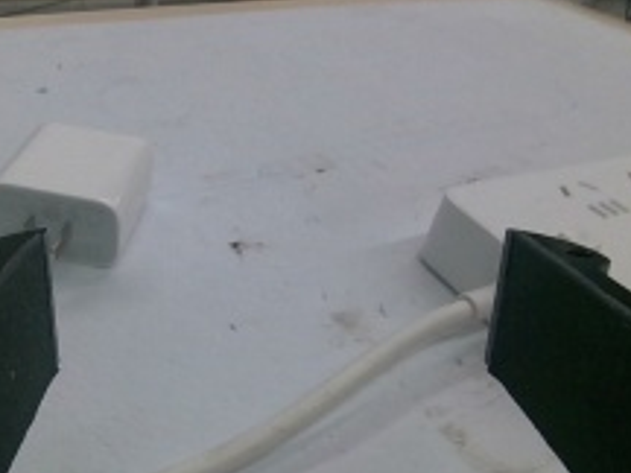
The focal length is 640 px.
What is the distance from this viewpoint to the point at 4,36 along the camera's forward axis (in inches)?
14.33

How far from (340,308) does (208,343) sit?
5.0 centimetres

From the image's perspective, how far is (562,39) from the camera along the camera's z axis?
554mm

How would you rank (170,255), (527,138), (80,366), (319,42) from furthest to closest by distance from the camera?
(319,42)
(527,138)
(170,255)
(80,366)

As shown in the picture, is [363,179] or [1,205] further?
[363,179]

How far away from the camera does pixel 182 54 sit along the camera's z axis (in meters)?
0.389

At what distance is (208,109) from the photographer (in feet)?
1.093

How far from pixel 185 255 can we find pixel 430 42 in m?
0.323

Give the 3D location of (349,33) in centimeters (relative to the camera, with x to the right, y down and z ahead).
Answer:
(2.2, -14.6, 47.3)

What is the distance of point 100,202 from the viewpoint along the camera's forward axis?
0.200 meters

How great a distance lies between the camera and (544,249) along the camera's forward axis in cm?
10.1

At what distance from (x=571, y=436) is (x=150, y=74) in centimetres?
31.6

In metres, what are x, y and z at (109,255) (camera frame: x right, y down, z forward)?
(-0.071, 0.006, 0.212)

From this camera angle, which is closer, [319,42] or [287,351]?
[287,351]

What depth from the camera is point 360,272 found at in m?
0.244

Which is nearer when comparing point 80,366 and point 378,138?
point 80,366

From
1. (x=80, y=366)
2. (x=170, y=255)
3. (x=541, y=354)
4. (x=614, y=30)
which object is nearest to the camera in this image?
(x=541, y=354)

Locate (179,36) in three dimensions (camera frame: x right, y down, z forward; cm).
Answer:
(-9.0, -13.1, 41.2)

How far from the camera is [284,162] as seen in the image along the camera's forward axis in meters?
0.302

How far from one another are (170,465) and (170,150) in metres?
0.169

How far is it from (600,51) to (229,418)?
485mm

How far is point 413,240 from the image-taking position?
26.8 centimetres

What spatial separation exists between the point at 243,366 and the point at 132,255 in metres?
0.064
